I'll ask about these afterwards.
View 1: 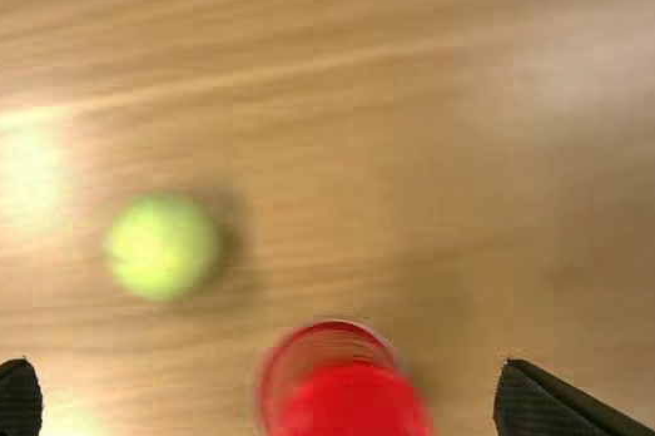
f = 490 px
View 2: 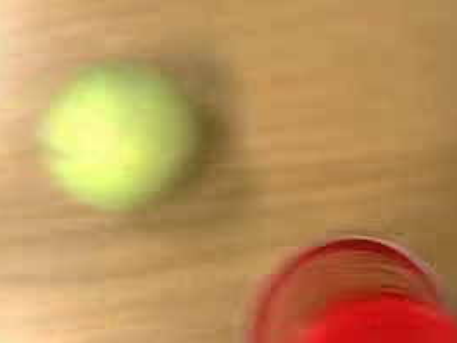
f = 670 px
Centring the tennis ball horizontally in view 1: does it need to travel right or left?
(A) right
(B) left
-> A
